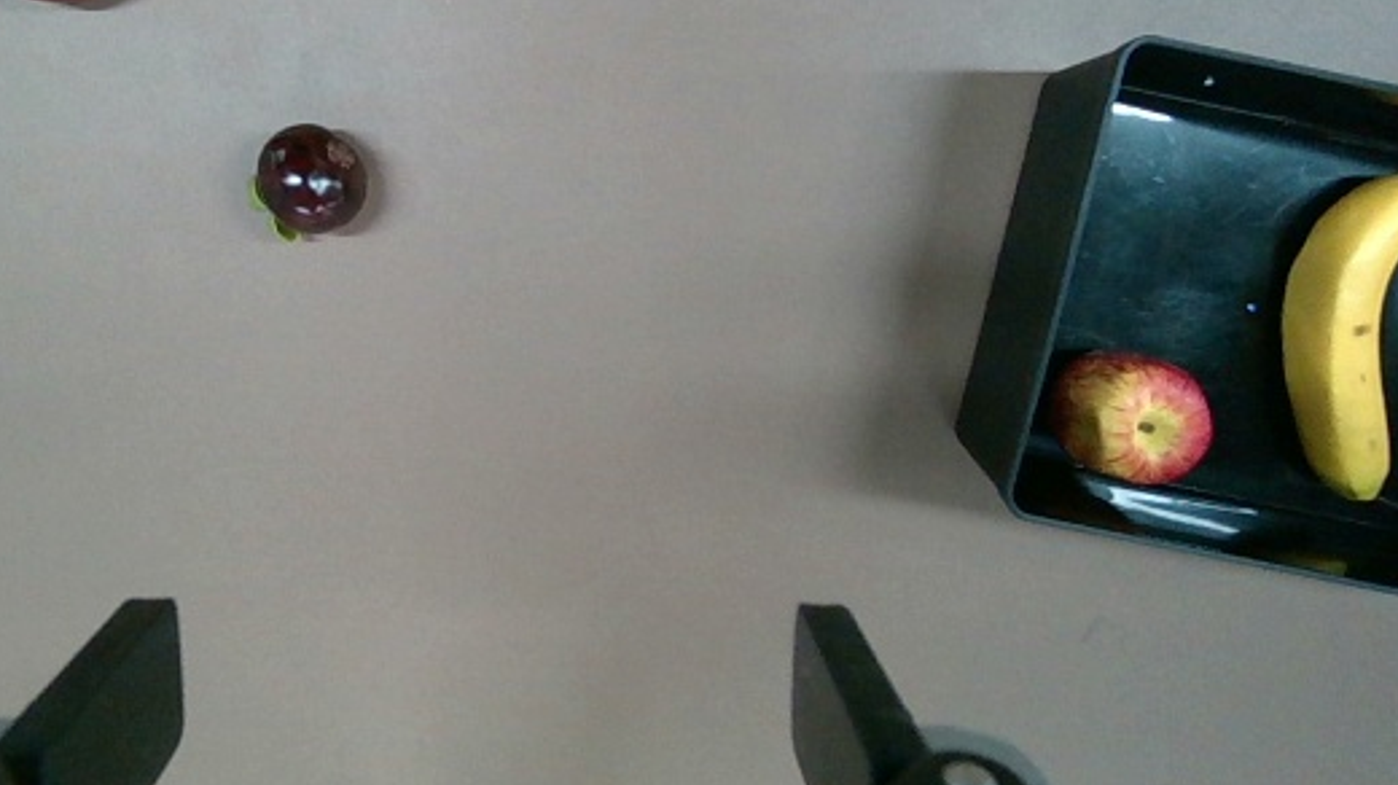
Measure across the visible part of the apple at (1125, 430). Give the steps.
Actual size ≈ 6.6 cm
Edges: (1113, 473), (1149, 355)
Apparent size = √((1149 − 1113)² + (473 − 355)²) = 123 px
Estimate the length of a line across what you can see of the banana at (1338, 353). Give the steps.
Actual size ≈ 16.2 cm
Edges: (1330, 483), (1348, 194)
Apparent size = √((1348 − 1330)² + (483 − 194)²) = 290 px
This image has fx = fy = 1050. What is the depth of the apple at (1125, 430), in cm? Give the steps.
Distance from the camera = focal length × actual size ÷ apparent size = 1050 × 6.6 ÷ 123 = 56.3 cm
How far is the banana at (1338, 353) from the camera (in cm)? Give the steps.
Distance from the camera = focal length × actual size ÷ apparent size = 1050 × 16.2 ÷ 290 = 58.7 cm
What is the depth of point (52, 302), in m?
0.621
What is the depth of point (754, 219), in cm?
60.2
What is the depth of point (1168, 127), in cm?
59.0
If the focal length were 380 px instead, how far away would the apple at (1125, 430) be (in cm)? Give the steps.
Distance from the camera = focal length × actual size ÷ apparent size = 380 × 6.6 ÷ 123 = 20.4 cm
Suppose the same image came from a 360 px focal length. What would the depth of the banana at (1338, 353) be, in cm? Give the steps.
Distance from the camera = focal length × actual size ÷ apparent size = 360 × 16.2 ÷ 290 = 20.1 cm
